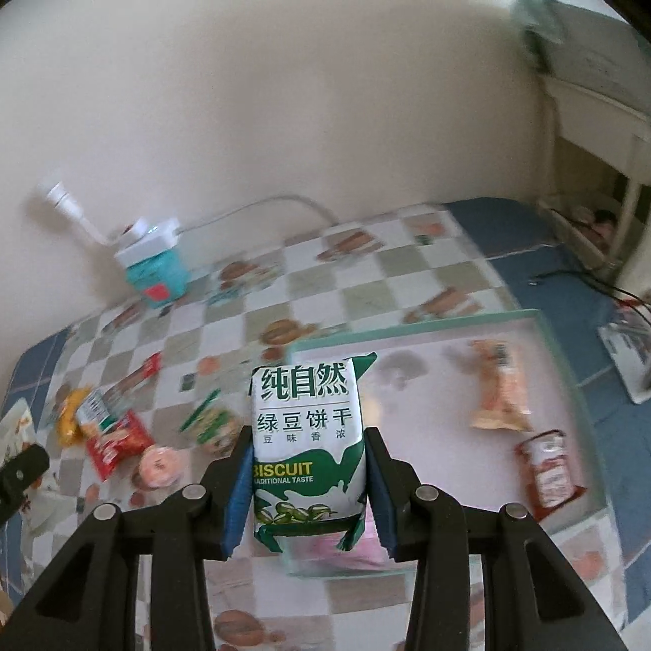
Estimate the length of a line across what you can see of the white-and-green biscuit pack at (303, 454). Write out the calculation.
True size ~ 3.8 cm
Edges: (254, 455), (364, 453)
Size in the image = sqrt((364 - 254)**2 + (455 - 453)**2) = 110 px
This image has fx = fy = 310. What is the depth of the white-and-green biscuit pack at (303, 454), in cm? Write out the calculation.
Depth = focal length * true size / size in the image = 310 * 3.8 / 110 = 10.7 cm
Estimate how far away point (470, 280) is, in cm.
35.7
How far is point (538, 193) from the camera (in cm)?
43.3
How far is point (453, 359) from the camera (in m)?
0.300
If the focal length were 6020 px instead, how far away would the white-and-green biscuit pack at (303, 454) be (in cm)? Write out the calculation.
Depth = focal length * true size / size in the image = 6020 * 3.8 / 110 = 208.0 cm
